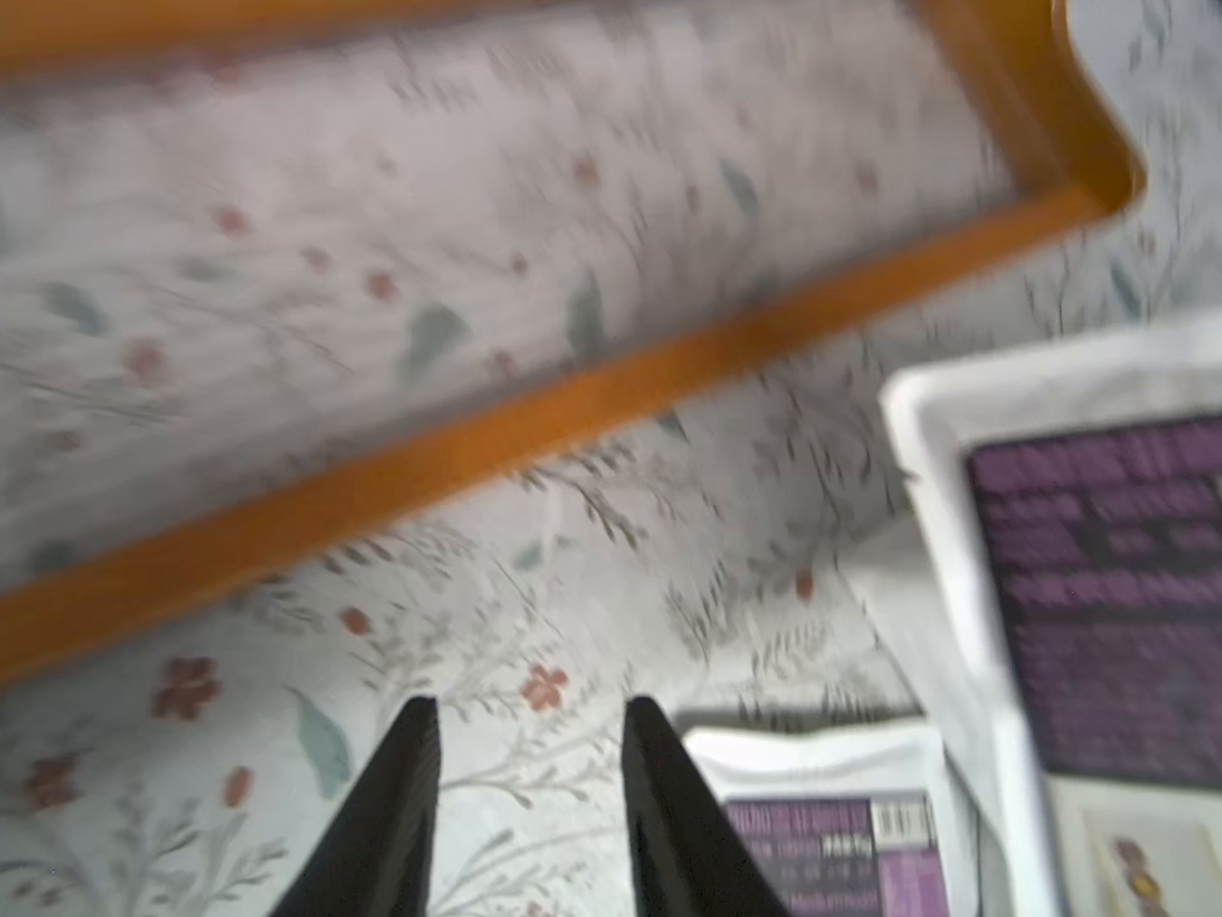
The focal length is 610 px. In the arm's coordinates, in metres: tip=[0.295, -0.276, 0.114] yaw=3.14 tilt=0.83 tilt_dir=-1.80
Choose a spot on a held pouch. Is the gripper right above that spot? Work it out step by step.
Held pouch: at (1201, 592)
Going straight down, the gripper lands at: (447, 668)
Offset right in the image ≈ 0.111 m
Offset up in the image ≈ 0.018 m
Image right, in the arm's axes = (cos(yaw), sin(yaw)) = (cos(3.14), sin(3.14)) = (-1.000, 0.002)
Image up, in the arm's axes = (-sin(yaw), cos(yaw)) = (-0.002, -1.000)
Move = offset right · image right + offset up · image up = 0.111 · (-1.000, 0.002) + 0.018 · (-0.002, -1.000) = (-0.111, -0.018) m
New position = tip + move = (0.295, -0.276) + (-0.111, -0.018) = (0.184, -0.294) m
Distance to move = √((-0.111)² + (-0.018)²) = 0.112 m
Lined up (within 0.02 m)? 0.112 ≥ 0.02, so no
